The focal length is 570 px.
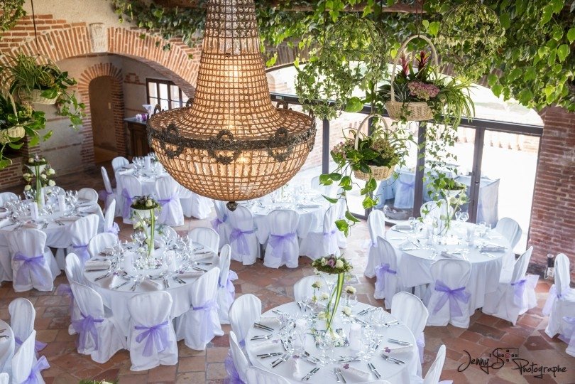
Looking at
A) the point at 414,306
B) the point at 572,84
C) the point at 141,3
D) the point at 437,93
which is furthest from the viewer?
the point at 141,3

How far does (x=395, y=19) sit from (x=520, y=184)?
11.2ft

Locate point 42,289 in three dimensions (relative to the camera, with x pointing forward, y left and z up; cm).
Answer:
(762, 325, -129)

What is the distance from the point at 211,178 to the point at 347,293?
11.4 ft

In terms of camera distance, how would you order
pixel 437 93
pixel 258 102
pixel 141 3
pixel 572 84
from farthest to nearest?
pixel 141 3
pixel 572 84
pixel 437 93
pixel 258 102

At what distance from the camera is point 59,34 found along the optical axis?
24.6 feet

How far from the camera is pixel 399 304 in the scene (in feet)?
18.4

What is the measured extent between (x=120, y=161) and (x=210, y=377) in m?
5.77

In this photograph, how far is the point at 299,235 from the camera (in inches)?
334

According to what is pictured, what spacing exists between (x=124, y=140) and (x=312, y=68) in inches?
374

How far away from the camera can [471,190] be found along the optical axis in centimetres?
900

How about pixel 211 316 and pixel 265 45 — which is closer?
pixel 211 316

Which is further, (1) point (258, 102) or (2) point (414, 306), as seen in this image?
(2) point (414, 306)

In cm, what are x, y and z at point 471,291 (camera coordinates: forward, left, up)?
(684, -218, -118)

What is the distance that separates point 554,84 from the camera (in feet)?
17.1

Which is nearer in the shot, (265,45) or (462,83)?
(462,83)

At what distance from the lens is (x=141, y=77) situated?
1259 centimetres

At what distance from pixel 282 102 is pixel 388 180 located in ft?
24.8

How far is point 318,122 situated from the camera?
36.7 feet

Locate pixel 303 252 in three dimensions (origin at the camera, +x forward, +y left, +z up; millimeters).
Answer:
(8664, -241, -904)

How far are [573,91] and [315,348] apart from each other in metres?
4.35

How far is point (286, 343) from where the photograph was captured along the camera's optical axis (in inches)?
193

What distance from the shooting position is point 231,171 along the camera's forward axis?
6.68ft
